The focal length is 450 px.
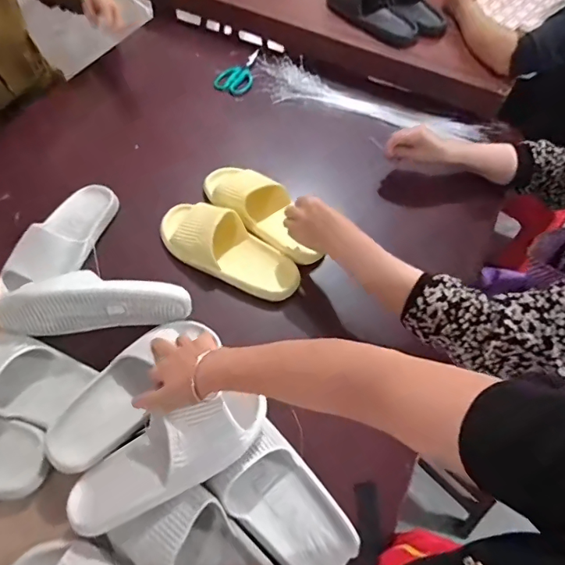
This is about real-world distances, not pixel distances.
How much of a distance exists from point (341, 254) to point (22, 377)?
47.3cm

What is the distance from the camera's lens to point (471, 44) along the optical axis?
3.355 ft

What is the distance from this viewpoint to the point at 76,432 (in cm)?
56.3

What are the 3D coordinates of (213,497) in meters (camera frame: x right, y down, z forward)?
(-0.079, 0.240, 0.524)

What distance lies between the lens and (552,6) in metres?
1.13

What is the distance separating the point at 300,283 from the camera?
2.472ft

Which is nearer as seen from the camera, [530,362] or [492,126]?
[530,362]

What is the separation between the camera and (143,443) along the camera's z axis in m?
0.56

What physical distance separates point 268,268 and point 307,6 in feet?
2.70

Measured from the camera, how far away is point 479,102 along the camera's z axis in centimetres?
95.5

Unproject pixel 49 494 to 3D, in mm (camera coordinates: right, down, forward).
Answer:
(-288, 259, 555)

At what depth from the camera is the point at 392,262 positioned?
0.64 metres

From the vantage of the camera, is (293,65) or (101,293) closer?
(101,293)

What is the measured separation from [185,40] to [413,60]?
58.9 centimetres

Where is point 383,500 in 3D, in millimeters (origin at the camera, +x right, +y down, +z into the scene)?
(121, 264, 588)

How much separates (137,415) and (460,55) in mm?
991

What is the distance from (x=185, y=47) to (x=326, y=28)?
36.4cm

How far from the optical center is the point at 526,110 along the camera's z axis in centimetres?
103.9

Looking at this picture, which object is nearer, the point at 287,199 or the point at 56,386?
the point at 56,386

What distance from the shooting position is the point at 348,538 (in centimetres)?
55.7

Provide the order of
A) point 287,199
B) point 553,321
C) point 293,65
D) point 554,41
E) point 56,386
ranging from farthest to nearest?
point 293,65, point 554,41, point 287,199, point 56,386, point 553,321

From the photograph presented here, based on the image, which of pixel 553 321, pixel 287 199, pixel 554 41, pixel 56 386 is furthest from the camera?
pixel 554 41

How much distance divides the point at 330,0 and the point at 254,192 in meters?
0.62
